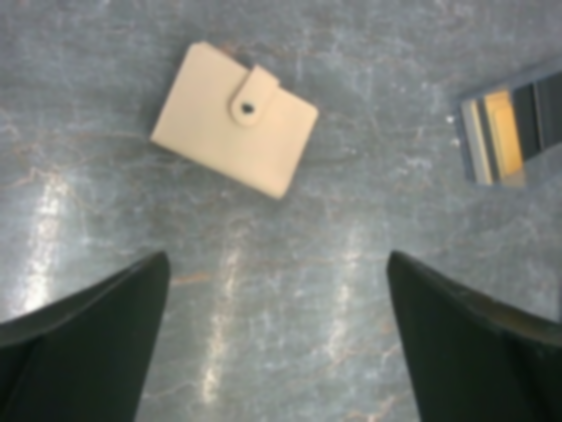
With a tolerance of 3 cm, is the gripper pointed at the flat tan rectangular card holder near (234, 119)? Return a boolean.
false
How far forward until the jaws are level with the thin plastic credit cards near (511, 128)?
The along-axis distance from the fingertips to the thin plastic credit cards near (511, 128) works out to 22.9 cm.
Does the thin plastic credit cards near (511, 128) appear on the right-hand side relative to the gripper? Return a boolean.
true
